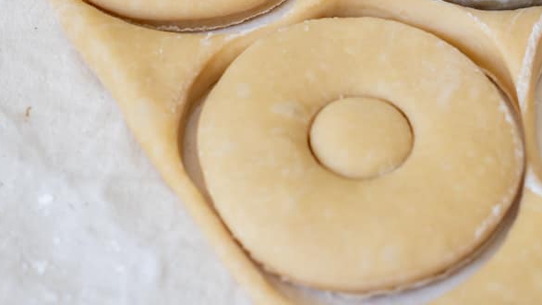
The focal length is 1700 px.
Q1. distance from camera to the pale yellow dough seen at [339, 204]?
A1. 17.3 inches

Q2. Guess how far pixel [354, 187] is from the lens.
A2. 17.5 inches

Q3. camera to pixel [57, 39] distance pls
A3. 19.5 inches

Q4. What distance separates pixel [49, 174] from the camera?
A4. 18.4 inches

Q5. Work out how far pixel [224, 125] is from the camera's viewpoint.
A5. 17.8 inches

Q6. How far is pixel [49, 174] away from the pale yellow dough seen at [339, 204]?
A6. 3.4 inches

